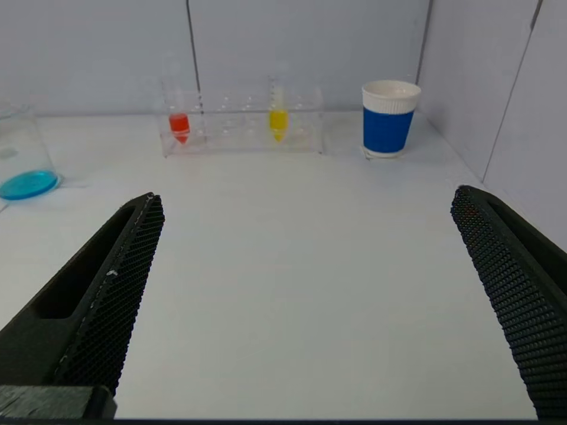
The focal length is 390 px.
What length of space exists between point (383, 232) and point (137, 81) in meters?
0.534

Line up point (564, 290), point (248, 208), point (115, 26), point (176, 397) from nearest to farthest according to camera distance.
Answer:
point (564, 290), point (176, 397), point (248, 208), point (115, 26)

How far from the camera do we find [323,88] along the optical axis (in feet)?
2.319

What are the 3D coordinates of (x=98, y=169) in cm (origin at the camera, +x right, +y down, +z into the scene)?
(-26.2, -6.1, 53.9)

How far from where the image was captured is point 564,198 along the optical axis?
344 mm

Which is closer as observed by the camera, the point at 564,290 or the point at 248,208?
the point at 564,290

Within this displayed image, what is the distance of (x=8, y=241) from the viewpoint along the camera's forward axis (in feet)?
1.335

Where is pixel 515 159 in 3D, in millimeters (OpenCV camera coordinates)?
(252, -57, 419)

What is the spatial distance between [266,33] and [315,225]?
39.6 centimetres

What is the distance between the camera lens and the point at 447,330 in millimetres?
305

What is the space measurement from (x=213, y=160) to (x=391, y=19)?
0.385 m

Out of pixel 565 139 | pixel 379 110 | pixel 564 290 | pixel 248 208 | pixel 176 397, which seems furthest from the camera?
pixel 379 110

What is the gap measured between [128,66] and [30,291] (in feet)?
1.550

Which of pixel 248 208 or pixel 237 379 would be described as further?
pixel 248 208

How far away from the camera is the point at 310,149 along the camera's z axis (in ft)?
1.893

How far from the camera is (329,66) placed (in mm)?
685

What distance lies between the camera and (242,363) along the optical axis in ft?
0.926

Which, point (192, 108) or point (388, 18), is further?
point (192, 108)

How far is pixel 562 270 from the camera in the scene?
8.8cm

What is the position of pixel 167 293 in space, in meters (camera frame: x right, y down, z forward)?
(-0.104, 0.072, 0.342)

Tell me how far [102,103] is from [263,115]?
1.093 feet

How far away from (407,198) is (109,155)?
0.431 meters

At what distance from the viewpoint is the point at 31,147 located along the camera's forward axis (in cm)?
45.9
